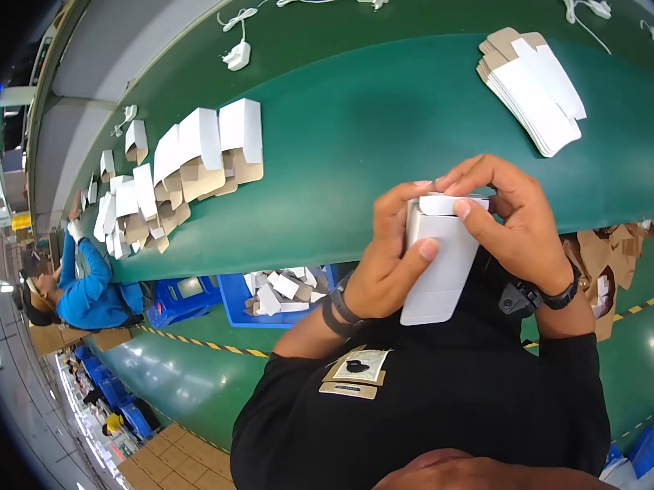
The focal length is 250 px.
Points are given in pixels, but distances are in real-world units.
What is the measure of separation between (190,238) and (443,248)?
1.722 feet

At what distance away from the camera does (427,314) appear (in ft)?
0.84

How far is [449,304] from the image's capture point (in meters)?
0.25

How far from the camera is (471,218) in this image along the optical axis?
0.17 meters

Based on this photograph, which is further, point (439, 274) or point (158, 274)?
point (158, 274)

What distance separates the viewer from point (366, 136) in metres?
0.35

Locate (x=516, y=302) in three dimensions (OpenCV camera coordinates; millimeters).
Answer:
(186, 59, 193)

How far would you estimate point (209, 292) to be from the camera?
1395mm

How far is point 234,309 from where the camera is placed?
1078 mm

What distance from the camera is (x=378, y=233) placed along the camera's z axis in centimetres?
21.4

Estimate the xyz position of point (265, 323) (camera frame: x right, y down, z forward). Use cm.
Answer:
(-28.1, 34.9, 106.6)

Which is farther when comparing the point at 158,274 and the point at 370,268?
the point at 158,274

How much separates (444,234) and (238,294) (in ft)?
3.57

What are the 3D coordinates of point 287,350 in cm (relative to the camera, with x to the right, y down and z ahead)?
(-6.3, 16.0, 35.9)

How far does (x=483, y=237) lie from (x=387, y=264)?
0.09 m

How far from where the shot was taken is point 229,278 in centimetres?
108.8

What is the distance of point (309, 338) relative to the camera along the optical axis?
1.143 feet

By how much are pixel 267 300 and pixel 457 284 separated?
87.7 cm

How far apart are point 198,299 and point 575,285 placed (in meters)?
1.60

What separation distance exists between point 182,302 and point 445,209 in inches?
58.10
